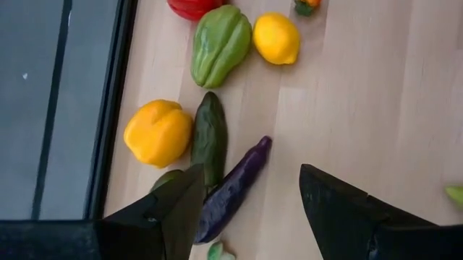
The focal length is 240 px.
Can you tell how far the long dark purple eggplant at <224, 201> is from the camera? ~28 cm
How wide is the long dark purple eggplant at <224, 201> where the fingers would close on it? ~3 cm
What's the distance between the long dark purple eggplant at <224, 201> and the green pepper at <224, 29>? ~20 cm
How far away does the green pepper at <224, 29> sit from the point where this was shot? ~27 cm
What is the longest dimension of the long dark purple eggplant at <224, 201>? ~16 cm
